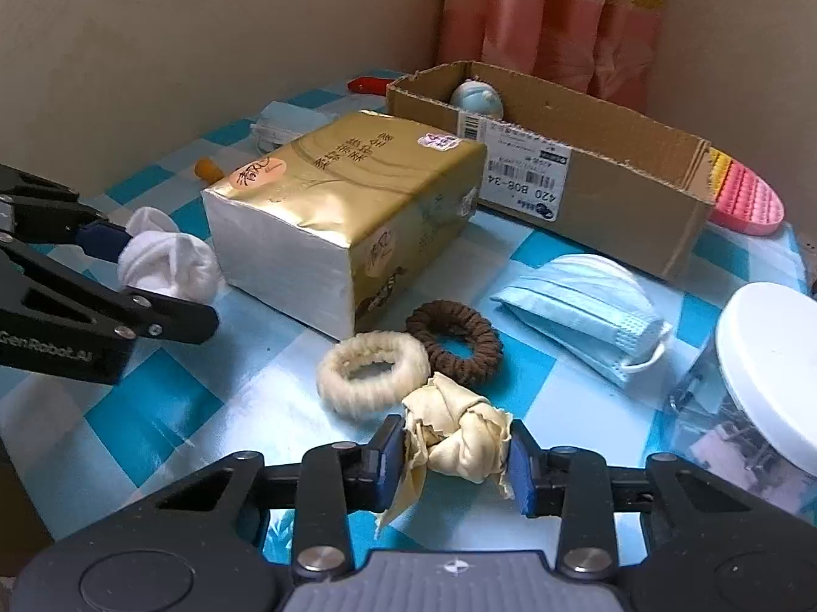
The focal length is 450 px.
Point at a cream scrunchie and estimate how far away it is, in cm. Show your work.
Location: (348, 395)
Edges: (317, 389), (426, 353)
Apparent size = sqrt((426 - 317)^2 + (389 - 353)^2) = 115 px
Actual size ≈ 4.8 cm
Depth = focal length * actual size / apparent size = 450 * 4.8 / 115 = 18.8 cm
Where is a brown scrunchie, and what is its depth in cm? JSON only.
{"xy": [442, 316], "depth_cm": 21.7}
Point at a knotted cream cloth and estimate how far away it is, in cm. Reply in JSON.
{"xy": [456, 434], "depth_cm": 13.7}
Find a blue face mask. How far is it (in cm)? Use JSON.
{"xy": [584, 303], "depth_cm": 20.8}
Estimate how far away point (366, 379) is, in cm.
19.8
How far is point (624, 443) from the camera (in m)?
0.192
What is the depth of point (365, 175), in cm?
20.6
